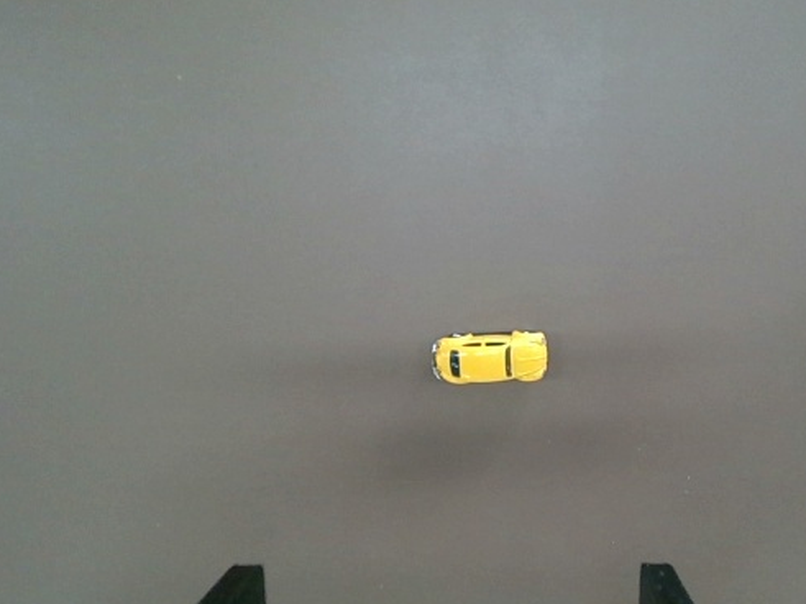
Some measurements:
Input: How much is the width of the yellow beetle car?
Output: 4.4 cm
